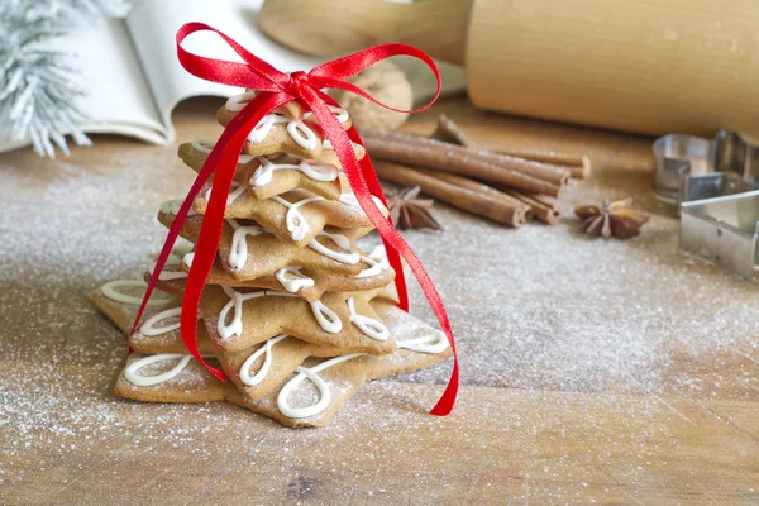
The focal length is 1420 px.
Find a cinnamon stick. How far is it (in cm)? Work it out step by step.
Pixel: (466, 162)
Endpoints: (362, 137), (564, 182)
Span in the image = √((564 - 362)² + (182 - 137)²) = 207 px
True span ≈ 8.3 cm
Distance from the camera = focal length × true span / span in the image = 1420 × 8.3 / 207 = 56.9 cm
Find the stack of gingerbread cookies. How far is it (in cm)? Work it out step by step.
Pixel: (275, 287)
Endpoints: (237, 404), (333, 108)
Span in the image = √((333 - 237)² + (404 - 108)²) = 311 px
True span ≈ 9.3 cm
Distance from the camera = focal length × true span / span in the image = 1420 × 9.3 / 311 = 42.5 cm
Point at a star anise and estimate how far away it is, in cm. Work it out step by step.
Pixel: (611, 219)
Endpoints: (577, 216), (647, 220)
Span in the image = √((647 - 577)² + (220 - 216)²) = 70 px
True span ≈ 2.6 cm
Distance from the camera = focal length × true span / span in the image = 1420 × 2.6 / 70 = 52.7 cm
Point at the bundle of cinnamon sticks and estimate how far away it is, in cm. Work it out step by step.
Pixel: (475, 173)
Endpoints: (366, 146), (586, 176)
Span in the image = √((586 - 366)² + (176 - 146)²) = 222 px
True span ≈ 8.8 cm
Distance from the camera = focal length × true span / span in the image = 1420 × 8.8 / 222 = 56.3 cm
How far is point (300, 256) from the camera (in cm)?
41.5
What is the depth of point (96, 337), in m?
0.459
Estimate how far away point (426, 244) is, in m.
0.528
